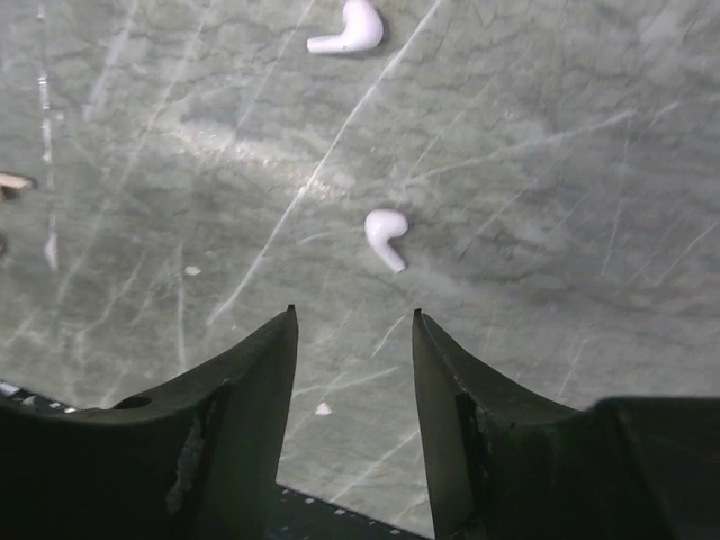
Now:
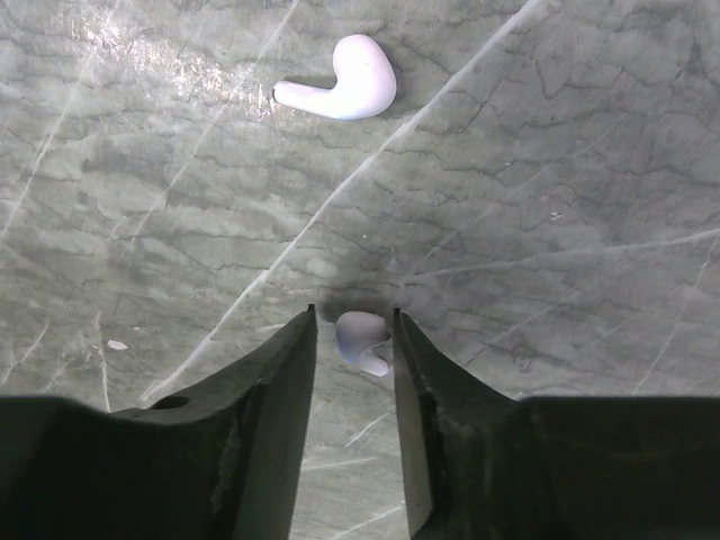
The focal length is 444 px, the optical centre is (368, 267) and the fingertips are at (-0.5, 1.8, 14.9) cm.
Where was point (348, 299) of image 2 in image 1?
[364, 205]
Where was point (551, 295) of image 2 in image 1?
[516, 183]
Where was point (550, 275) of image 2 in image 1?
[512, 165]
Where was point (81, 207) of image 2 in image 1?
[177, 151]
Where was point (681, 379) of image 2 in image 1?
[637, 254]
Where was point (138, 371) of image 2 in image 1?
[207, 295]
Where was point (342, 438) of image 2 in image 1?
[368, 348]
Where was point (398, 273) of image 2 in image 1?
[400, 178]
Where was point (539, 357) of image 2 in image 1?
[518, 243]
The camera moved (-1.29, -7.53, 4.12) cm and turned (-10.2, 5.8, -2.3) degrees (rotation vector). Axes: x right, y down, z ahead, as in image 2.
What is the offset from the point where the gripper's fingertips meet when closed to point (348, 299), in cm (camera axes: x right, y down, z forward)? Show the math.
In image 1: (364, 205)
Lens distortion: small
Corrected for the turn = (364, 205) rotated by (10.2, -5.8, 2.3) degrees = (322, 120)
Parallax in y = 120 - 299 = -179 px
Pixels from centre = 120 - 267 = -147 px
Depth = (focal length * move down - pixels from centre * move ahead) / parallax = (444 * (-7.53) - (-147) * 4.12) / (-179) = (-3343.32 - (-605.64)) / (-179) = -2737.68 / (-179) = 15.3 cm
Right of the camera = (x - centre x) * depth / focal length = (348 - 368) * 15.3 / 444 = -0.7 cm
Down from the camera = (y - centre y) * depth / focal length = (299 - 267) * 15.3 / 444 = 1.1 cm
Offset = (right, down, depth) - fingertips = (-0.7, 1.1, 15.3) - (-0.5, 1.8, 14.9) = (-0.2, -0.7, 0.4) cm
If I closed now, would that point be between the fingertips? maybe
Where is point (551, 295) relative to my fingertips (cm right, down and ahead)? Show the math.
In image 1: (516, 183)
Lens distortion: small
Corrected for the turn = (516, 183) rotated by (10.2, -5.8, 2.3) degrees = (478, 107)
Parallax in y = 107 - 295 = -188 px
Pixels from centre = 107 - 267 = -160 px
Depth = (focal length * move down - pixels from centre * move ahead) / parallax = (444 * (-7.53) - (-160) * 4.12) / (-188) = (-3343.32 - (-659.2)) / (-188) = -2684.12 / (-188) = 14.3 cm
Right of the camera = (x - centre x) * depth / focal length = (551 - 368) * 14.3 / 444 = 5.9 cm
Down from the camera = (y - centre y) * depth / focal length = (295 - 267) * 14.3 / 444 = 0.9 cm
Offset = (right, down, depth) - fingertips = (5.9, 0.9, 14.3) - (-0.5, 1.8, 14.9) = (6.4, -0.9, -0.6) cm
If I closed now, would that point be between the fingertips? no
